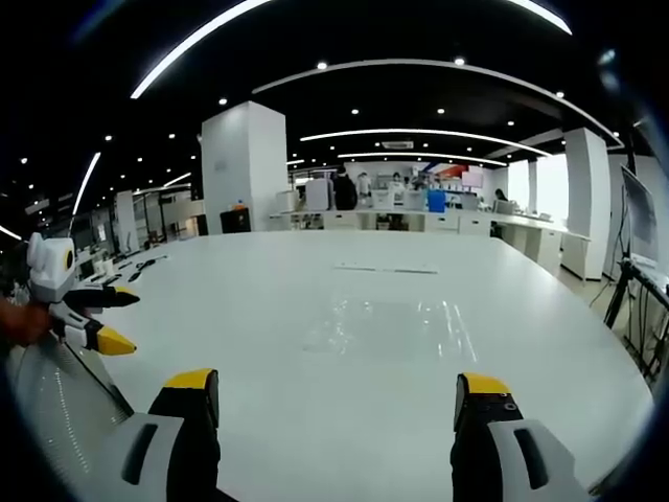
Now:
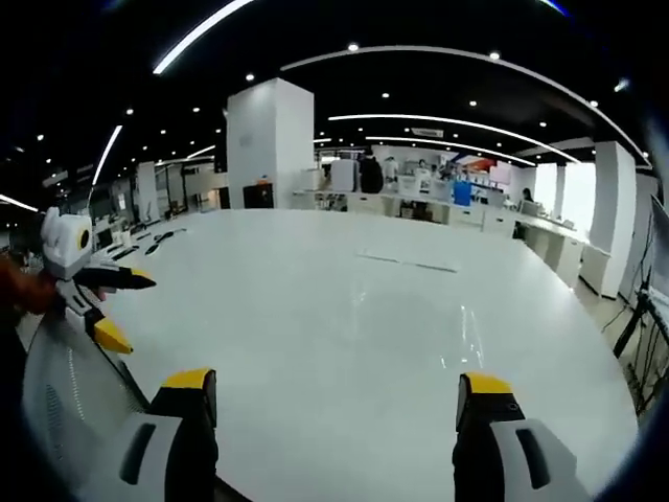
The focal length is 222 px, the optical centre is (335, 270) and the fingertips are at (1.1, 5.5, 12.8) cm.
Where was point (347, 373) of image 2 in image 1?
[337, 379]
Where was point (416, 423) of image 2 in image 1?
[414, 420]
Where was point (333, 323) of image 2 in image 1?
[317, 332]
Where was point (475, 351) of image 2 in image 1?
[463, 344]
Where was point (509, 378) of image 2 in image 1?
[505, 374]
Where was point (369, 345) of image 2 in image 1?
[356, 350]
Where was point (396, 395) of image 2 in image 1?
[389, 395]
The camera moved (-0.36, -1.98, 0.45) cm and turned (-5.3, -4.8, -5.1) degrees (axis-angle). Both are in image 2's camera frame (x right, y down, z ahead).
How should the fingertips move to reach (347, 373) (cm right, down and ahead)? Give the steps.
In image 1: (337, 379)
Lens distortion: small
With the camera's turn undone = (337, 379) rotated by (5.3, 4.8, 5.1) degrees = (347, 355)
Parallax in y = 355 − 373 = -18 px
Pixels from centre = 355 − 270 = 85 px
Depth = (focal length × move down − pixels from centre × move ahead) / parallax = (222 × (-1.98) − 85 × 0.45) / (-18) = (-439.56 − 38.25) / (-18) = -477.81 / (-18) = 26.5 cm
Right of the camera ≈ 1.6 cm
Down from the camera ≈ 13.3 cm
Offset = (right, down, depth) − fingertips = (1.6, 13.3, 26.5) − (1.1, 5.5, 12.8) = (0.5, 7.8, 13.7) cm
If I closed now, would that point be between the fingertips? no
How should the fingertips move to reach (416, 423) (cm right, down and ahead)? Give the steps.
In image 1: (414, 420)
Lens distortion: too large to triangulate
Estimated depth ≈ 18.5 cm
Right of the camera ≈ 8.7 cm
Down from the camera ≈ 16.3 cm
Offset = (right, down, depth) − fingertips = (8.7, 16.3, 18.5) − (1.1, 5.5, 12.8) = (7.6, 10.8, 5.7) cm
If I closed now, would that point be between the fingertips? no
